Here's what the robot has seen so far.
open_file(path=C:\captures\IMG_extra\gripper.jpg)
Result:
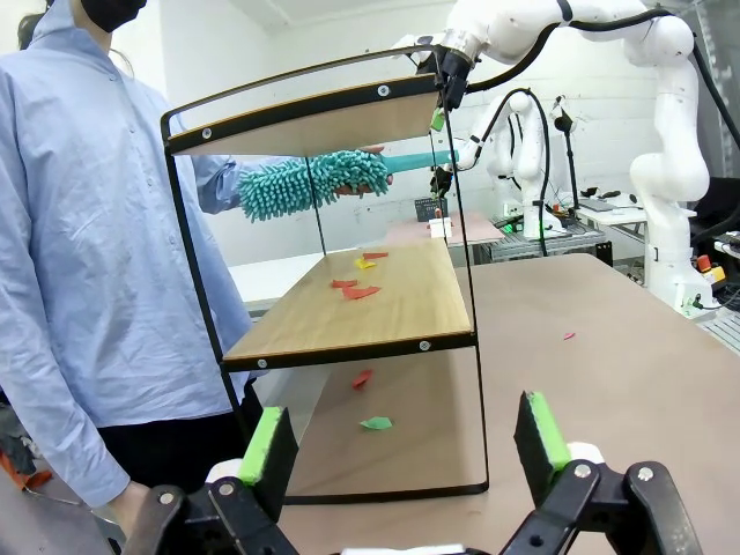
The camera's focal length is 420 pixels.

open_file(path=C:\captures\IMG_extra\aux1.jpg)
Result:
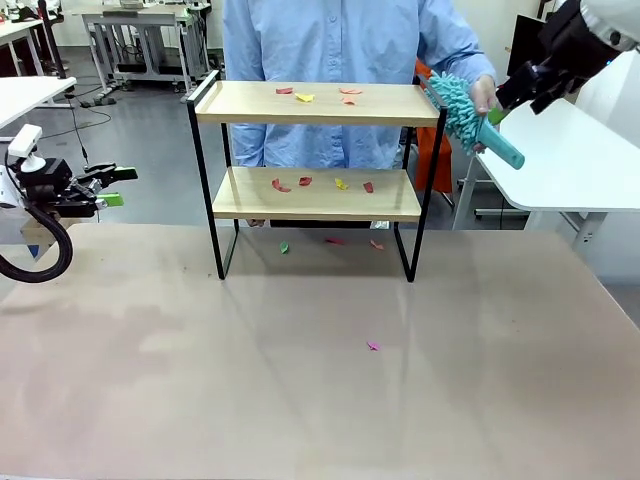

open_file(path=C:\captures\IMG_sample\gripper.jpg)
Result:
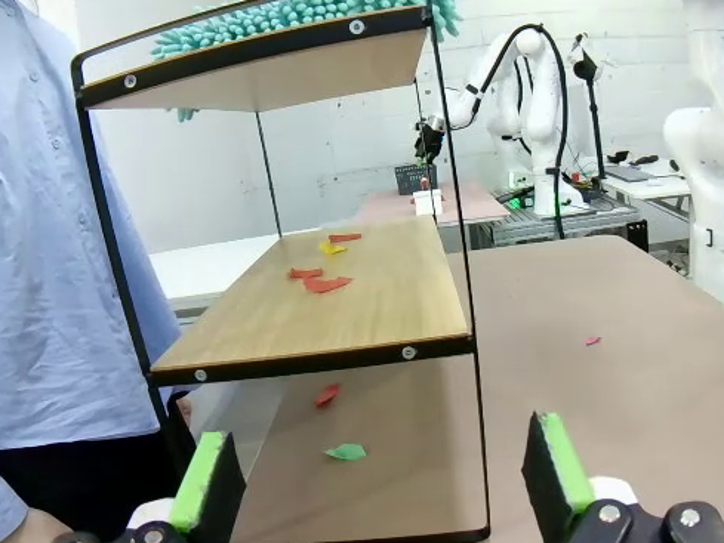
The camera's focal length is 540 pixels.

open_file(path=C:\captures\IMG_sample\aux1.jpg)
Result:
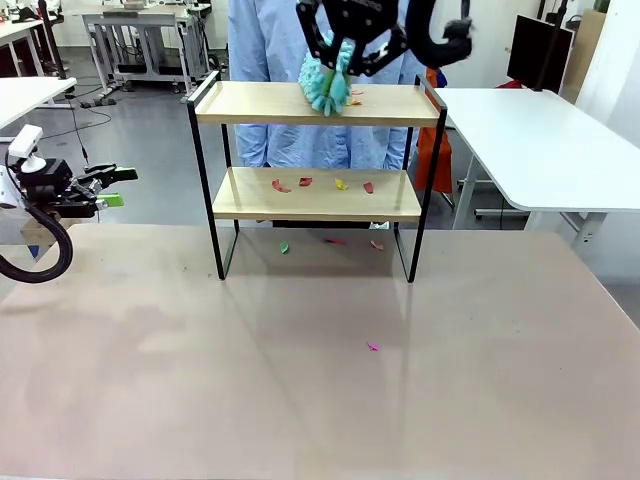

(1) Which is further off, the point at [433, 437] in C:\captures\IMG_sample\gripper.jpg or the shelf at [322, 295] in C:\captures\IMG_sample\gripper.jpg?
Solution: The point at [433, 437] in C:\captures\IMG_sample\gripper.jpg
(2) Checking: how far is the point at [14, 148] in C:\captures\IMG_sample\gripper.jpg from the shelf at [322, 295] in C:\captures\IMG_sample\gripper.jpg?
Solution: 312 millimeters
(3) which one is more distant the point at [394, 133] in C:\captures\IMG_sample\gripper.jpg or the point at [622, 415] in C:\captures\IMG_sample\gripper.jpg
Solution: The point at [394, 133] in C:\captures\IMG_sample\gripper.jpg
